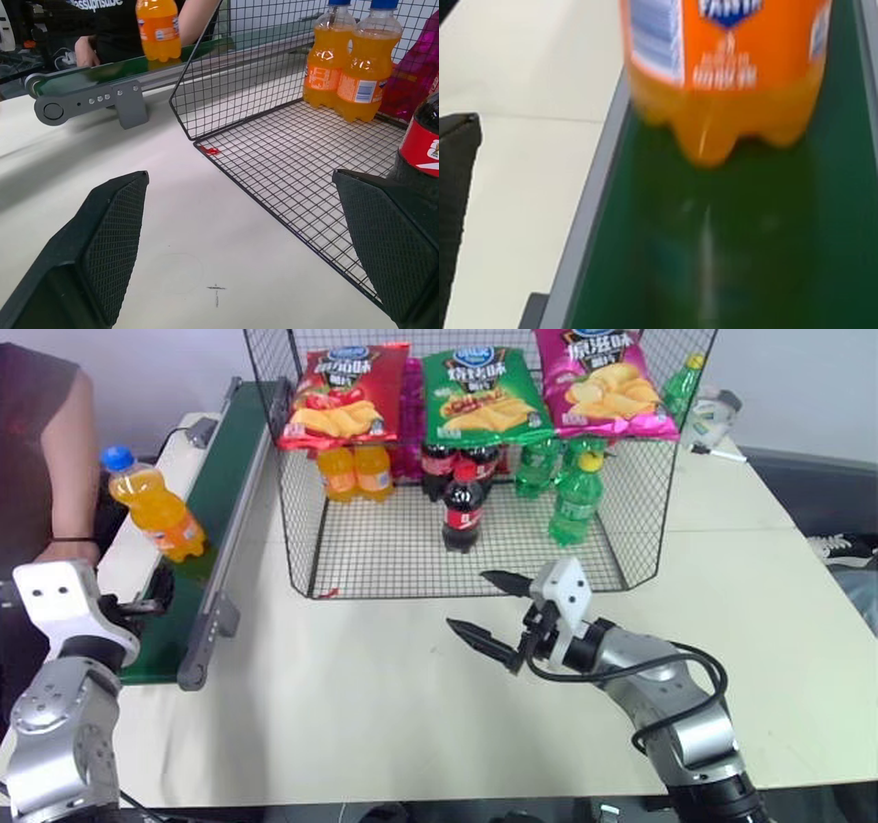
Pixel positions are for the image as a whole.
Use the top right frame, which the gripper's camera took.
### Distance of the surface at 512,143 from the lens? A rough figure will do. Don't use digits.
Thirty-four centimetres.

### Distance of the surface at 619,140 from the lens? A rough figure will do. Don't use digits.
Twenty centimetres.

### Distance of the surface at 576,111 from the lens? A rough figure will do. Don't use digits.
Thirty-four centimetres.

